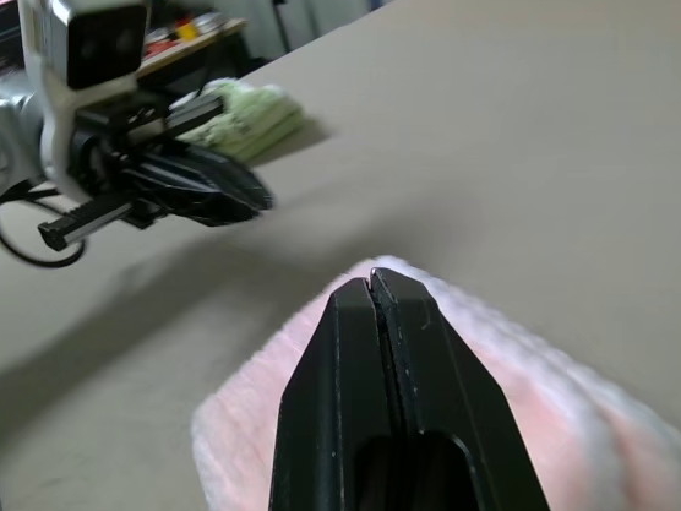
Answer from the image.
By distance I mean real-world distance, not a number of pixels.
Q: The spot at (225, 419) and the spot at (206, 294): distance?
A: Approximately 125 mm.
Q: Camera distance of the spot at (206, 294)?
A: 310 mm, roughly.
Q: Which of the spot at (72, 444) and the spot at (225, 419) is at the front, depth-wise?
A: Pretty sure it's the spot at (225, 419).
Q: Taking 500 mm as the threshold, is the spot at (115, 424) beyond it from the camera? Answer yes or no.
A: no
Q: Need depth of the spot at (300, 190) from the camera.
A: 388 mm, roughly.
